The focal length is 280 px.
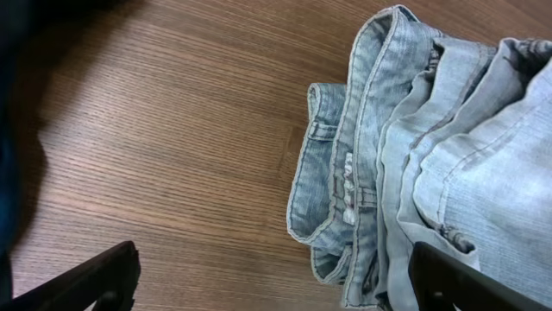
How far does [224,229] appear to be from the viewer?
0.682 ft

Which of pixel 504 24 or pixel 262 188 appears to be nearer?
pixel 262 188

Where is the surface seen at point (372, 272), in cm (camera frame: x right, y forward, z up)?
(6.1, 17.9, -7.5)

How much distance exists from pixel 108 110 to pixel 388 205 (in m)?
0.197

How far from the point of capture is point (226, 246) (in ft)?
0.684

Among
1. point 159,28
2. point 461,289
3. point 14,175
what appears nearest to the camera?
point 461,289

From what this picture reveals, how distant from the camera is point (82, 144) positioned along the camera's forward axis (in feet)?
0.598

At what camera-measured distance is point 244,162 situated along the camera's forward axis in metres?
0.211

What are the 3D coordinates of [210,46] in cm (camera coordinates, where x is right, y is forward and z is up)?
(-4.8, 20.4, 8.0)

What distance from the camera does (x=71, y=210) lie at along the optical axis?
181 millimetres

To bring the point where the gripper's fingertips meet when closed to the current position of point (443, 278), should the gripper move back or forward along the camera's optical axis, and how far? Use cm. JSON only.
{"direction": "back", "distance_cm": 1.8}

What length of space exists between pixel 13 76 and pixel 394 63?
0.234 meters

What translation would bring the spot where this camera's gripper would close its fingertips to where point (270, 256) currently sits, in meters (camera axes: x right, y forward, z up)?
(-0.004, 0.123, -0.044)

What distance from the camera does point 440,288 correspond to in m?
0.079

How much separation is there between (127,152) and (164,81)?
0.180 feet

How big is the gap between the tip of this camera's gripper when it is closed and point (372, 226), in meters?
0.109

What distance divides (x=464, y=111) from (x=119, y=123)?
225 millimetres

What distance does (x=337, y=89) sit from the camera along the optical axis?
0.672 ft

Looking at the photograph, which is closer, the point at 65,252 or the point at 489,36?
the point at 65,252

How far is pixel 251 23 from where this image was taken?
211mm

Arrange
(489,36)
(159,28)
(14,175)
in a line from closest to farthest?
(14,175), (159,28), (489,36)

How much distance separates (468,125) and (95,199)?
0.806ft

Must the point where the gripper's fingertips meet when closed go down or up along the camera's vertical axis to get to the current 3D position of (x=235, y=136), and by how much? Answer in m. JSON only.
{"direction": "up", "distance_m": 0.048}

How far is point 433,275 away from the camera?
0.081 meters

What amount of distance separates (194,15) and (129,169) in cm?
11.8

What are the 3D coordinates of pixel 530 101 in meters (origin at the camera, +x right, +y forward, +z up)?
(0.144, 0.157, 0.031)

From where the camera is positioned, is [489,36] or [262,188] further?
[489,36]
